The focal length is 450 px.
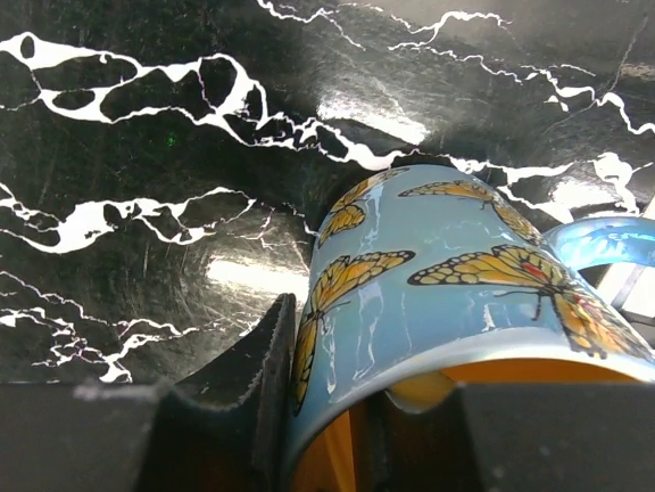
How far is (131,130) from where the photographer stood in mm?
162

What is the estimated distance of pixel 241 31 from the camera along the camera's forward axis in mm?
154

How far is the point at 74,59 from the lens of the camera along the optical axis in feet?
0.493

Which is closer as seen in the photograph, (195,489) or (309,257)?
(195,489)

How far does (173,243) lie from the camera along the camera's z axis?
18.1cm

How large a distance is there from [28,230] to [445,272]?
16.0 cm

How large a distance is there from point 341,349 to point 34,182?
0.462ft

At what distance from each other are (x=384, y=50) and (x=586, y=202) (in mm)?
114

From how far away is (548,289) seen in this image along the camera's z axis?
0.094 metres

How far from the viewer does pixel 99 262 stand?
180 mm

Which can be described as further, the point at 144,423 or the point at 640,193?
the point at 640,193

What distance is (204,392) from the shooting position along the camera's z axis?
0.242ft

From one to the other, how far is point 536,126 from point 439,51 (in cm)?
5.2

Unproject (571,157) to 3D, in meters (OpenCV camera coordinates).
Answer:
(0.104, -0.038, 0.189)

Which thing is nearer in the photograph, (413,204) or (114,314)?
(413,204)

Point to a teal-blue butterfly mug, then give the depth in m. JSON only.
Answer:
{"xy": [456, 290], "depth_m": 0.094}

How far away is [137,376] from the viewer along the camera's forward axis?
20.4 cm

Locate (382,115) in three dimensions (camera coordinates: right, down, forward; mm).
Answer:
(21, -50, 172)
